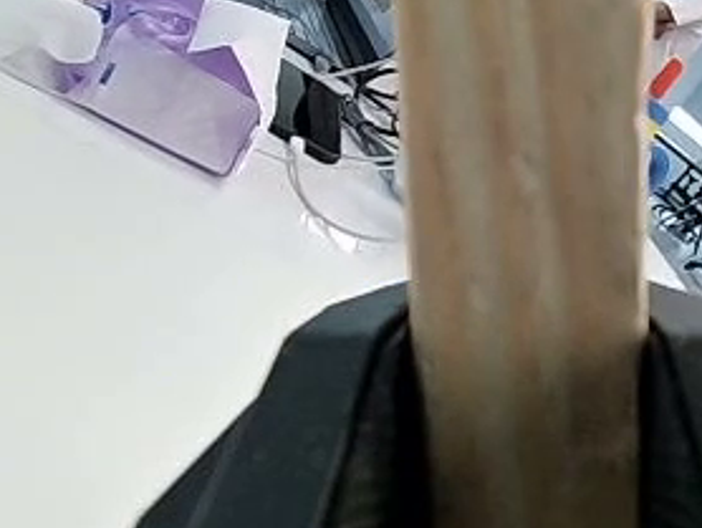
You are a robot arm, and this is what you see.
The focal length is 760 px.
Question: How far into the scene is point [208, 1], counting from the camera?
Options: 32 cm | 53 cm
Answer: 53 cm

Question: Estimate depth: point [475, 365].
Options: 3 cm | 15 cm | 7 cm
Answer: 7 cm

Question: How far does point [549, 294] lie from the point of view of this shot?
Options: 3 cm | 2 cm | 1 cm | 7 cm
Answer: 7 cm

